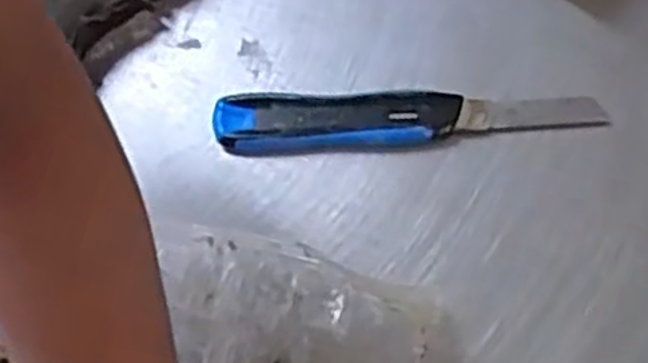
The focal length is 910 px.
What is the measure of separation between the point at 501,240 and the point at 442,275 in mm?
43

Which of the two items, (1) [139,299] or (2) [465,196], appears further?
(2) [465,196]

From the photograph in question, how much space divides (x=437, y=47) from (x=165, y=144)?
0.181 meters

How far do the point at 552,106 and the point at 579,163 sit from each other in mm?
40

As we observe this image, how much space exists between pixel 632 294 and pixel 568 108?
0.396 feet

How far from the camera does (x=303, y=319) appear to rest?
0.535m

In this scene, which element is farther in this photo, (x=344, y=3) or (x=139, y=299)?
(x=344, y=3)

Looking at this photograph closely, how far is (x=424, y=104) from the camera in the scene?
1.825 ft

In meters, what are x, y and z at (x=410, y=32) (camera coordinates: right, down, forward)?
(0.057, -0.097, 0.584)

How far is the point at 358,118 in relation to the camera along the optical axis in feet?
1.827

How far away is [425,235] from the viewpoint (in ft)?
1.828

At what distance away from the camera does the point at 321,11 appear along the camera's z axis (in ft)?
1.938

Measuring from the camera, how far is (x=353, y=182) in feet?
1.862

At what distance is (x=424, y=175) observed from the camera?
0.563 m

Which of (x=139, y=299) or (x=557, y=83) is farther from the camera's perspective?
(x=557, y=83)

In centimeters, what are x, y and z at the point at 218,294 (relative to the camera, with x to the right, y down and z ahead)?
(-6.0, 6.4, 54.1)

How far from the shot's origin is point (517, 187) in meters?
0.564

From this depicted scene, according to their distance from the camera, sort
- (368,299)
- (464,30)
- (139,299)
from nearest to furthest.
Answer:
(139,299), (368,299), (464,30)

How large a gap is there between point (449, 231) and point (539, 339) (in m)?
0.084

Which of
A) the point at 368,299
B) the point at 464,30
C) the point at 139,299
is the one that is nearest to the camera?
the point at 139,299

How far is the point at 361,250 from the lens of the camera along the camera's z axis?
56.0cm

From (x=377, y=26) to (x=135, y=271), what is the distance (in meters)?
0.263

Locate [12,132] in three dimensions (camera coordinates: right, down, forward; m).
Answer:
(-0.116, -0.019, 0.355)
